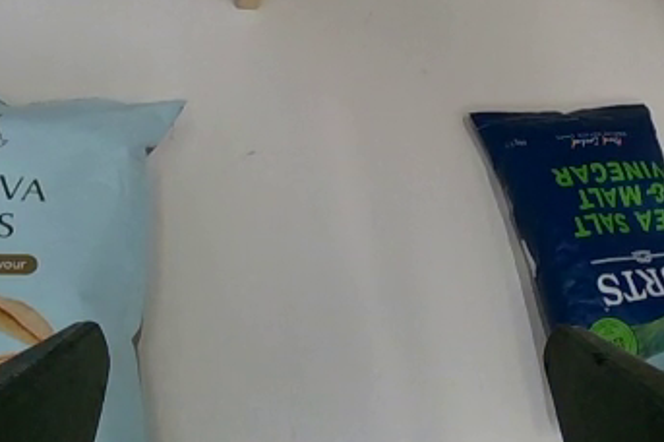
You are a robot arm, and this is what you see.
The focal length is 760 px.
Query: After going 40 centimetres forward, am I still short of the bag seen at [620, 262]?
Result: no
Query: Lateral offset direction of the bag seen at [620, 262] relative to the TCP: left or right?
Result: right
